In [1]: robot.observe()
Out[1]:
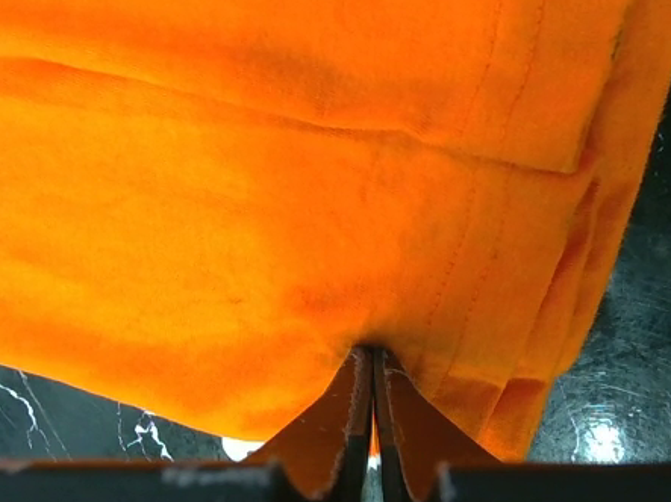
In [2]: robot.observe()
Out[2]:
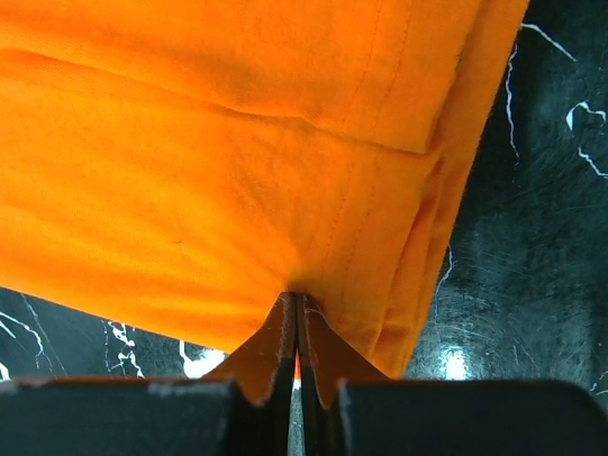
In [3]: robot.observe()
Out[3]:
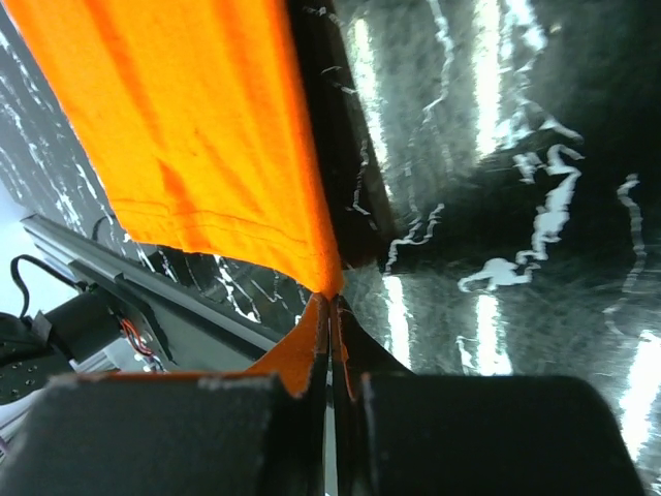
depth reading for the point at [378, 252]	0.144 m
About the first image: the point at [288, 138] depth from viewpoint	0.131 m
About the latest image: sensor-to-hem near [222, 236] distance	0.202 m
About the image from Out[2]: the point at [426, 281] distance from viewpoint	0.132 m
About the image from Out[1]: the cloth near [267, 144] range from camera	0.133 m
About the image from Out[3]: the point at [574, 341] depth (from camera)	0.112 m
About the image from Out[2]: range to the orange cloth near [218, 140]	0.131 m
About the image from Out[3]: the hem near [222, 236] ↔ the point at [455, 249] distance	0.122 m
